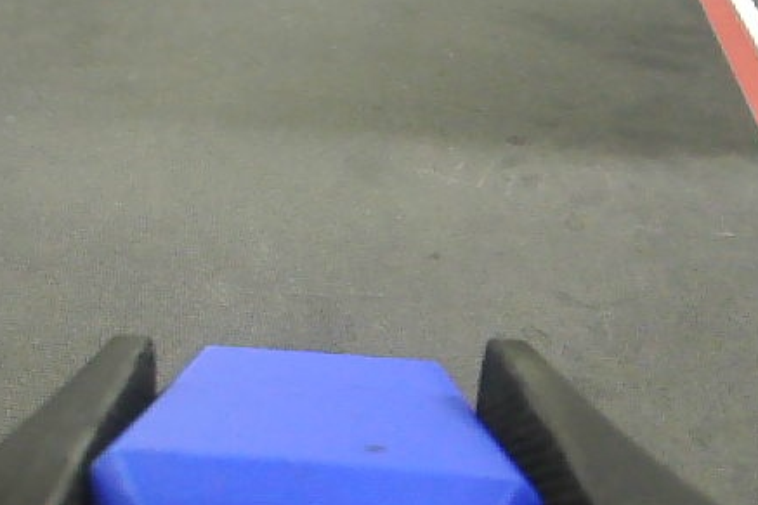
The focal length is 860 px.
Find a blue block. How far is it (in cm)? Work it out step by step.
Location: (297, 491)
Endpoints: (94, 489), (533, 489)
Size in the image = 533 − 94 = 439 px
Physical size ≈ 4.6 cm
Distance from the camera = focal length × physical size ÷ size in the image = 860 × 4.6 ÷ 439 = 9.0 cm
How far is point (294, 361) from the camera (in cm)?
13.8
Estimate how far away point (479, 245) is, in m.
0.54
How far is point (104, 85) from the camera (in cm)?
70.6
